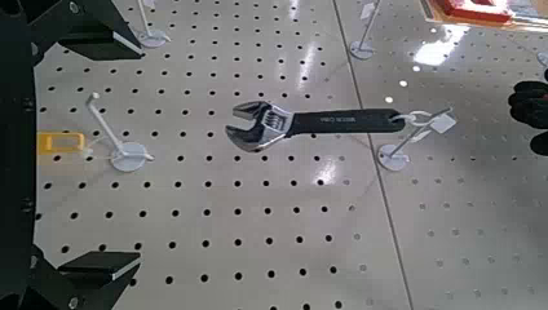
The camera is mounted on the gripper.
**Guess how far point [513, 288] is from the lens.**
roughly 27.0 cm

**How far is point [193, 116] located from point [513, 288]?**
roughly 36.9 cm

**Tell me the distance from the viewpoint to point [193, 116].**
roughly 31.1 cm

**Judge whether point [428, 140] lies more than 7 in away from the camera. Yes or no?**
yes

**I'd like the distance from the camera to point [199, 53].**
roughly 35.8 cm

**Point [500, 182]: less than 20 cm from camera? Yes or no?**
no

